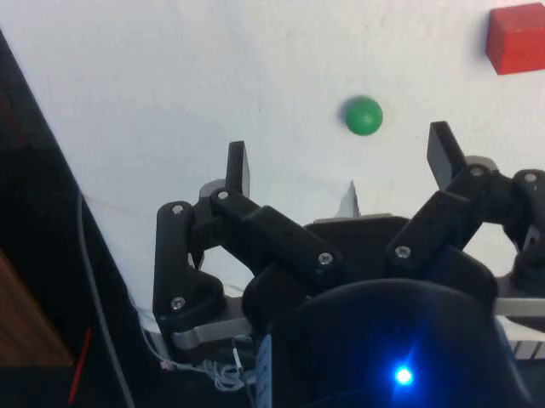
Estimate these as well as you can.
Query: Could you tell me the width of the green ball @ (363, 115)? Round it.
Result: around 0.04 metres
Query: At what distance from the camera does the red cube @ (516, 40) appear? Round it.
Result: around 0.50 metres
